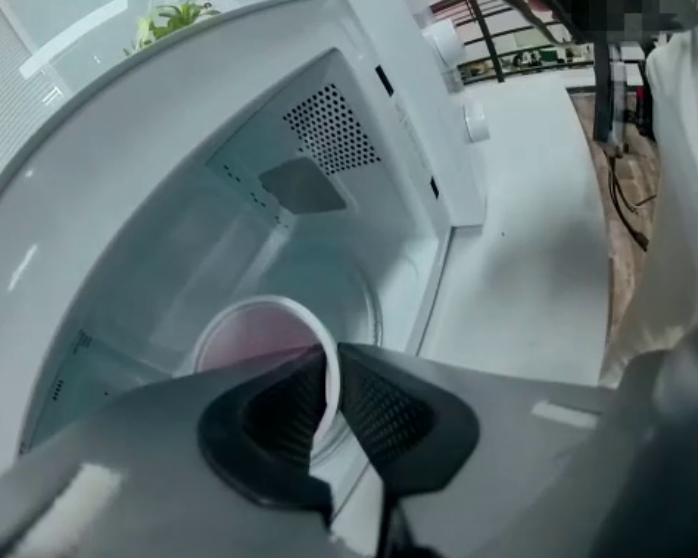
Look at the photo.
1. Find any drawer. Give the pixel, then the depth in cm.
can't see any drawer
